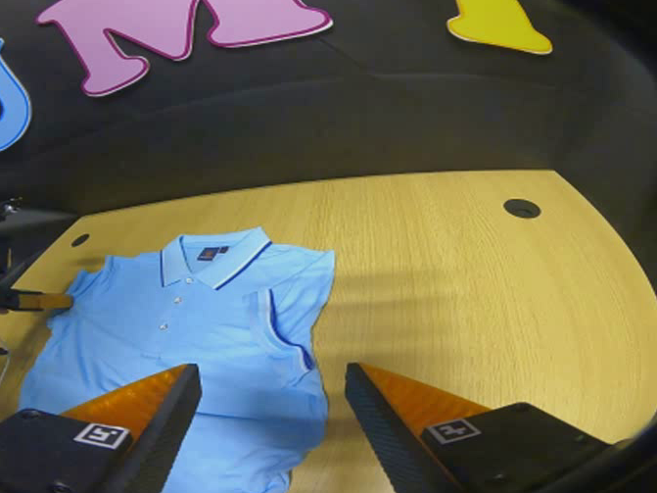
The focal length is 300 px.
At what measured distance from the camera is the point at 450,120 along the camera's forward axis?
40.5cm

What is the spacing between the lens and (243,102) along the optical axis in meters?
0.372

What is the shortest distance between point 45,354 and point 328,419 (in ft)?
1.464

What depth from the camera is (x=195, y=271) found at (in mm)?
380

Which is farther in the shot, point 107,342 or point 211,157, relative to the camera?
point 211,157

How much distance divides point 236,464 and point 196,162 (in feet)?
1.701

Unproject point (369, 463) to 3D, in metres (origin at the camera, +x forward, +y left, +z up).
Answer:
(0.180, -0.050, -0.203)

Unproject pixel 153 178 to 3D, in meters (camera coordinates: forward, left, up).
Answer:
(0.499, 0.338, 0.160)

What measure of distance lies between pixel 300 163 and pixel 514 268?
15.42 inches

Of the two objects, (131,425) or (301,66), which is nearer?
(131,425)

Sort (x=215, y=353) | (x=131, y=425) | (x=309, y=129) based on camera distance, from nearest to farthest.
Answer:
(x=131, y=425) < (x=215, y=353) < (x=309, y=129)

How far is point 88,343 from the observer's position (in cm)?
29.2

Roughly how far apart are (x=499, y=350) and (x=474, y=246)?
16.5cm

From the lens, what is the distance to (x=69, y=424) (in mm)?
45

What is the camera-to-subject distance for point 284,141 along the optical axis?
0.453 m

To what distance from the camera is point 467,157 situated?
479 mm

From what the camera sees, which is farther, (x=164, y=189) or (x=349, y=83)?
(x=164, y=189)

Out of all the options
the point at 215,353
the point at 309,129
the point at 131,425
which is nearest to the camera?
the point at 131,425

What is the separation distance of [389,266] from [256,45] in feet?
1.208

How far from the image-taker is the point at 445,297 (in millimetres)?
305

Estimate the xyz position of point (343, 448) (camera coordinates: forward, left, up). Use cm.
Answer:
(19.5, -2.5, -19.2)

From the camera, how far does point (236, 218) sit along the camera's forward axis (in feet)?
1.579

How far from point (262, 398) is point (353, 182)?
416mm
